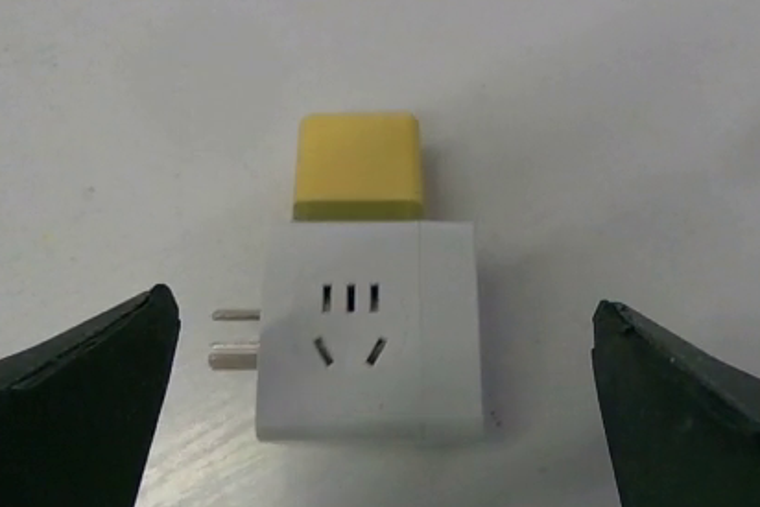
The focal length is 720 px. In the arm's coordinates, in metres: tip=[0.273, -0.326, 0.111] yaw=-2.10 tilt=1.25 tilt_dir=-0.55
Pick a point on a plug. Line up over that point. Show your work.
Plug: pixel (368, 351)
Going straight down, the gripper lands at: (382, 354)
Error right in the image ~ -0.004 m
Error up in the image ~ 0.001 m
Image right, in the arm's axes = (cos(yaw), sin(yaw)) = (cos(-2.10), sin(-2.10)) = (-0.505, -0.863)
Image up, in the arm's axes = (-sin(yaw), cos(yaw)) = (0.863, -0.505)
Move = error right * image right + error up * image up = -0.004 * (-0.505, -0.863) + 0.001 * (0.863, -0.505) = (0.003, 0.003) m
Goal = tip + move = (0.273, -0.326) + (0.003, 0.003) = (0.276, -0.323) m
Length of the move = sqrt(0.003**2 + 0.003**2) = 0.004 m
Lined up already (within 0.02 m)? 0.004 < 0.02, so yes
